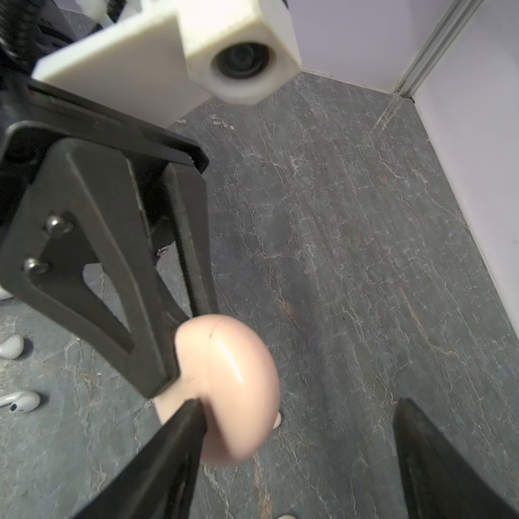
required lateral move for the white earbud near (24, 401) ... left
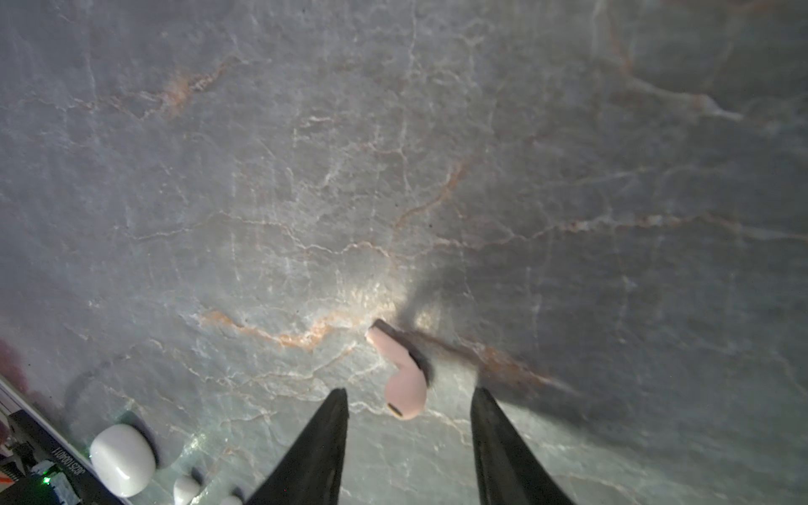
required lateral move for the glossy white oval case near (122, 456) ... left
